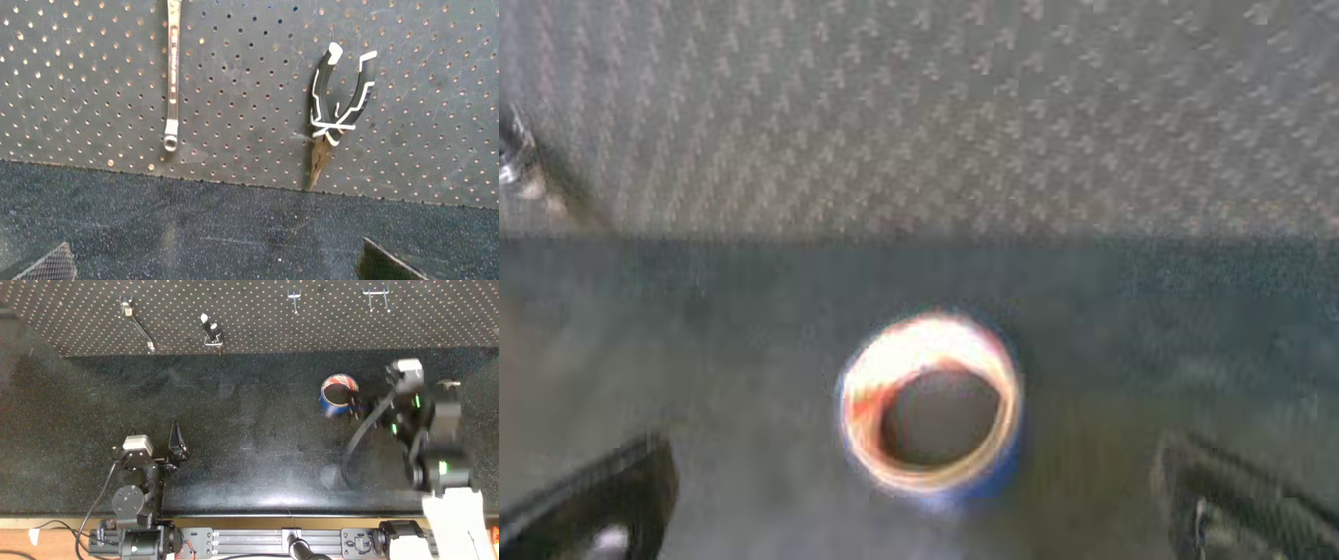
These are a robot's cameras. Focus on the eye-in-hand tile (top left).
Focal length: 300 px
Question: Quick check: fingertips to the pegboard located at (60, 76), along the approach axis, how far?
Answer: 10.1 inches.

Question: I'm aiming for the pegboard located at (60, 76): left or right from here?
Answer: Left.

